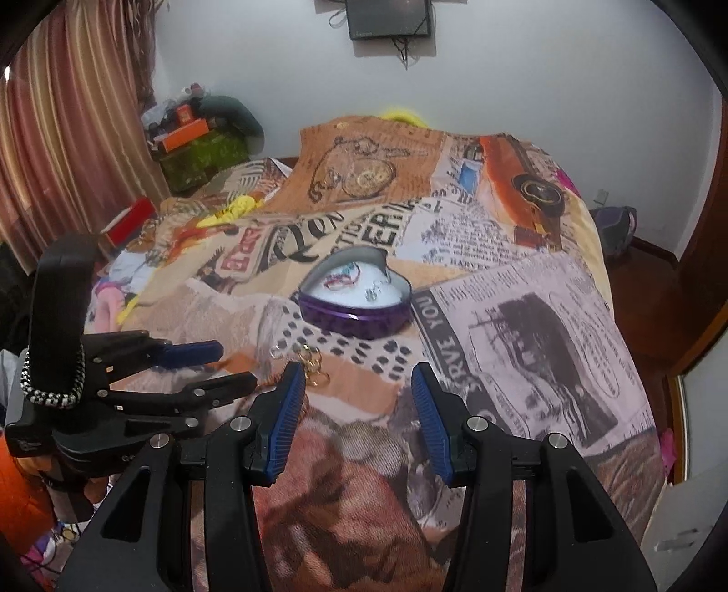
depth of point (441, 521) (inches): 5
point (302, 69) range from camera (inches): 45
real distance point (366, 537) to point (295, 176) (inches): 30
